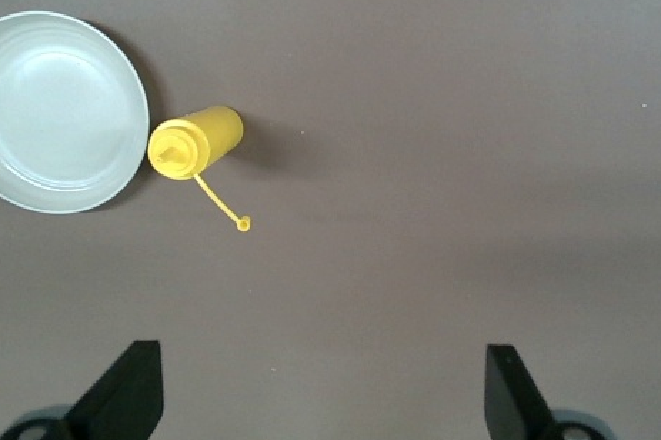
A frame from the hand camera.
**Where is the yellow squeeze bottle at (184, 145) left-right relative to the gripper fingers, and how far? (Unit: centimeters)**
Looks like 12.1 cm left.

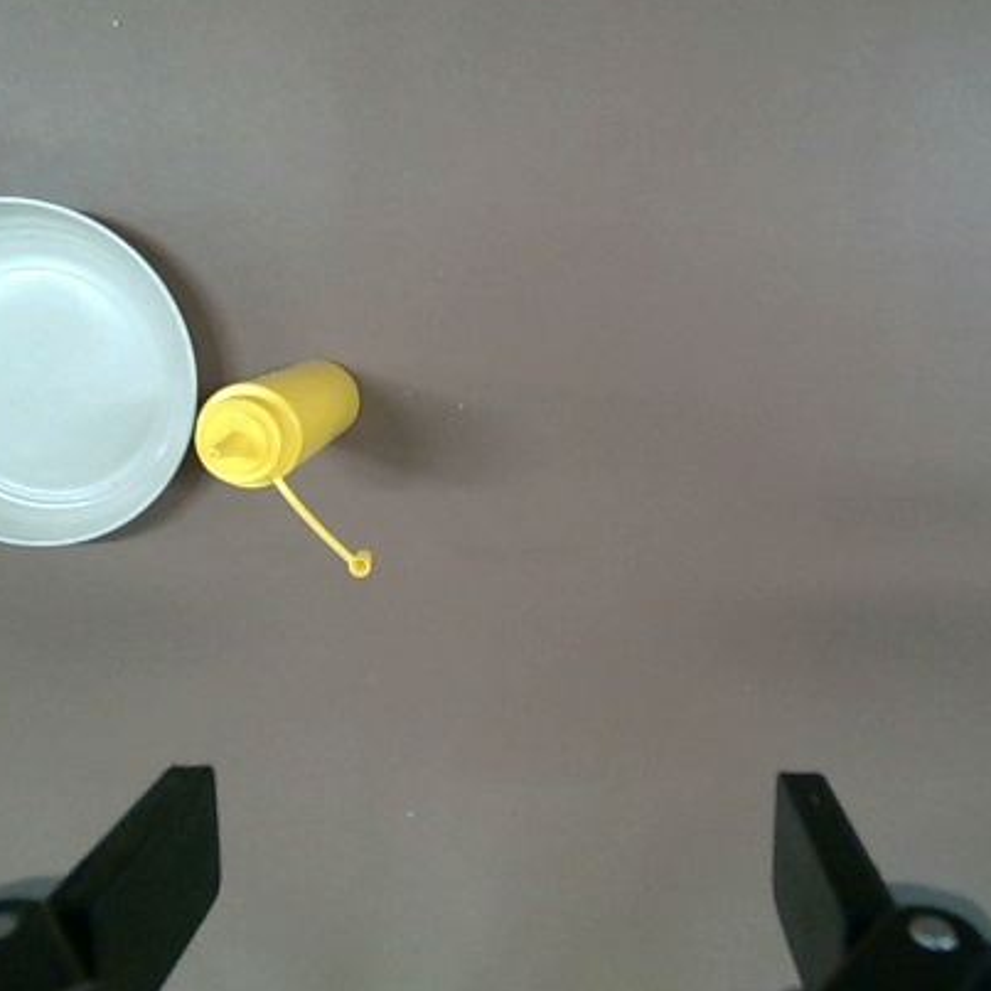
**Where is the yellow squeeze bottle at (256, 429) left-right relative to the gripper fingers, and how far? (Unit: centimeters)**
Looks like 12.1 cm left.

